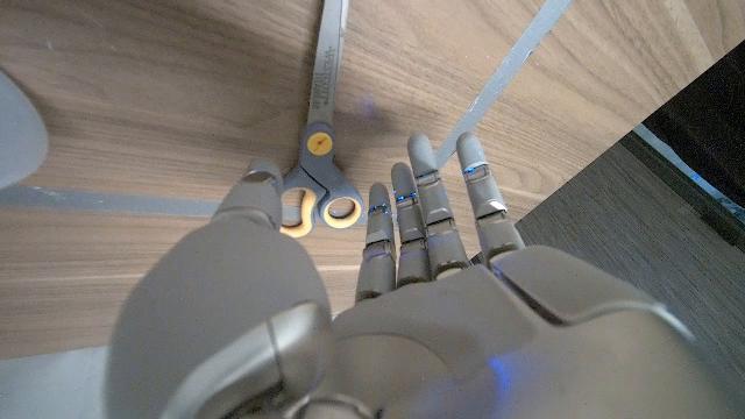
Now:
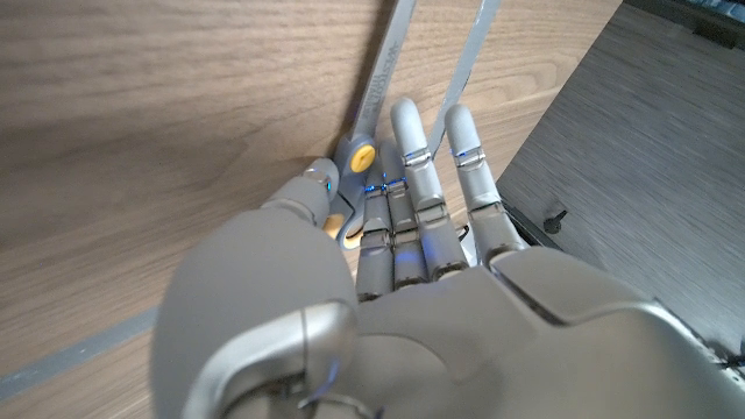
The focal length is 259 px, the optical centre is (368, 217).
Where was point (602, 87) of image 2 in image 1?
[610, 213]
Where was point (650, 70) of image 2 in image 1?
[656, 217]
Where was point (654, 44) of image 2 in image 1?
[667, 197]
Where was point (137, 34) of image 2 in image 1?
out of view
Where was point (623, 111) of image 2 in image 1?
[622, 242]
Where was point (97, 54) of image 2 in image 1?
out of view
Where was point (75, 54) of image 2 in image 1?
out of view
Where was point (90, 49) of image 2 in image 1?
out of view
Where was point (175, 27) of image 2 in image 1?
out of view
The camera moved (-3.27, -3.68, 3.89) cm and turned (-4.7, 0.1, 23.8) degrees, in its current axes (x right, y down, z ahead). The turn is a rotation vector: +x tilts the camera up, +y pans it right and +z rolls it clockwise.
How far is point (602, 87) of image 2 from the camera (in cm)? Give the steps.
In image 1: (610, 213)
Lens distortion: small, but non-square pixels can throw off triangulation
Depth ~ 114.4 cm
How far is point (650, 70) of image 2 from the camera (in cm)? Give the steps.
In image 1: (656, 217)
Lens distortion: small, but non-square pixels can throw off triangulation
Depth ~ 103.8 cm
